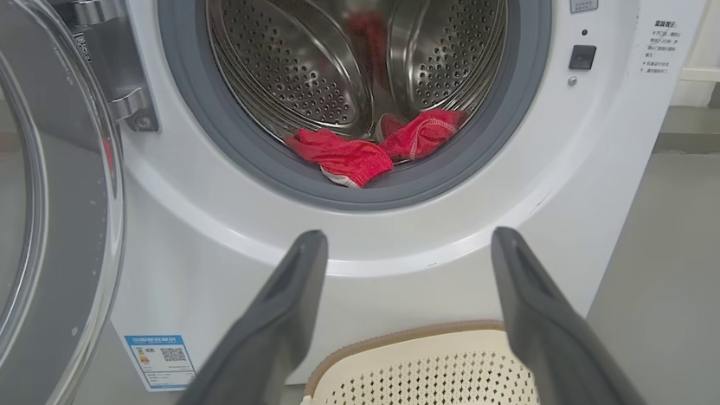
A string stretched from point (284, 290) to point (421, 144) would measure 42 centimetres.
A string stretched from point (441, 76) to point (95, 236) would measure 62 centimetres.
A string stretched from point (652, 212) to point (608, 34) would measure 86 centimetres.
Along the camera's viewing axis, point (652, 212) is 102 centimetres out.
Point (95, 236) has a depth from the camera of 28 centimetres.
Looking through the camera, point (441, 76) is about 76 centimetres away.
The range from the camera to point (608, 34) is 37 centimetres.
